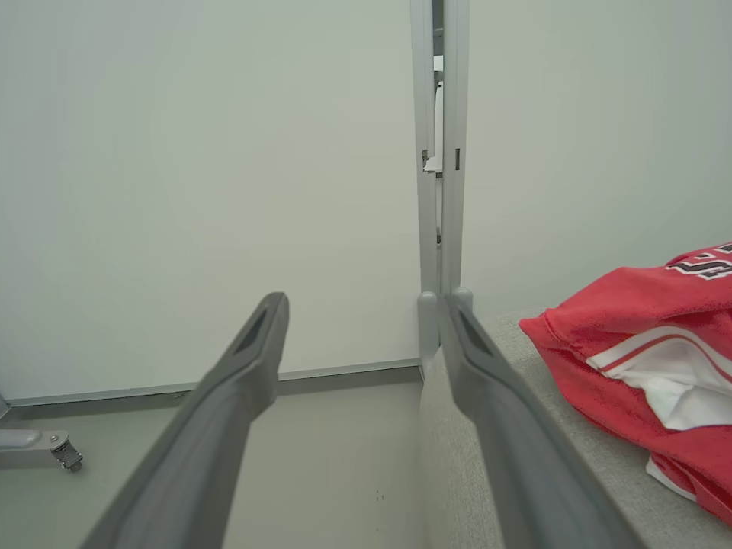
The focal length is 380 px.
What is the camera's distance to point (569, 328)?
0.27 m

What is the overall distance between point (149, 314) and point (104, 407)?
33.4 cm

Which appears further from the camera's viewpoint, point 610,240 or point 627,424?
point 610,240

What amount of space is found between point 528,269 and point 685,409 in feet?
1.72

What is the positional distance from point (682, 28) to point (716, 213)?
34.4 centimetres

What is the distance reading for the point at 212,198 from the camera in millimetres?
626

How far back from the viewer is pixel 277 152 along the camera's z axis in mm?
605

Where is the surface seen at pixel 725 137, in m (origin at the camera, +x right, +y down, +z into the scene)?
(0.624, -0.238, 0.643)

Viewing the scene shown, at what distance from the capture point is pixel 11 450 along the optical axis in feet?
2.15

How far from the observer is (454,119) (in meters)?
0.61

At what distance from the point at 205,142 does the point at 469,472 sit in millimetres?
581

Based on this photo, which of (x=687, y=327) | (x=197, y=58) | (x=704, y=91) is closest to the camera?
(x=687, y=327)

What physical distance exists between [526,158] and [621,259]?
289 mm

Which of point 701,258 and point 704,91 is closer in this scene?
point 701,258

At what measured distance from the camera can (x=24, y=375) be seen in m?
0.74

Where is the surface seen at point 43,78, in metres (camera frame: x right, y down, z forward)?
(-0.492, -0.299, 0.528)

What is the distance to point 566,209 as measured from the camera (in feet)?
2.23

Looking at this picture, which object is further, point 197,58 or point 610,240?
point 610,240

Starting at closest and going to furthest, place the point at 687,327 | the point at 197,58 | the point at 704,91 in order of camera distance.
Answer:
the point at 687,327
the point at 197,58
the point at 704,91

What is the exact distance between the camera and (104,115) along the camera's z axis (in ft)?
1.83

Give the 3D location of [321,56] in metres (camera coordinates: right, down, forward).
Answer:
(-0.066, -0.328, 0.554)

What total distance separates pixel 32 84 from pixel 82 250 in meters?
0.28

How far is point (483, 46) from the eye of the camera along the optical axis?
0.56 meters
